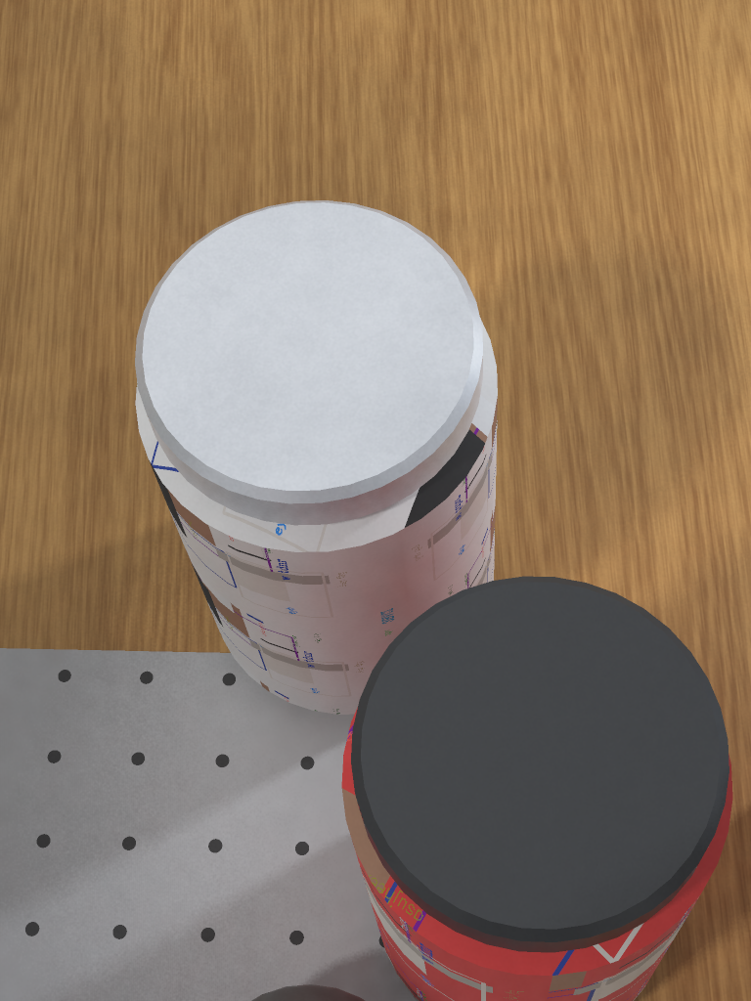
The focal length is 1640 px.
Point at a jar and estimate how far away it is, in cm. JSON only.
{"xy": [321, 436], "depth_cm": 34.5}
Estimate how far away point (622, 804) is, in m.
0.31
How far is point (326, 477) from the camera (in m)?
0.34
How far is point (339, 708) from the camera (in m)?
0.46
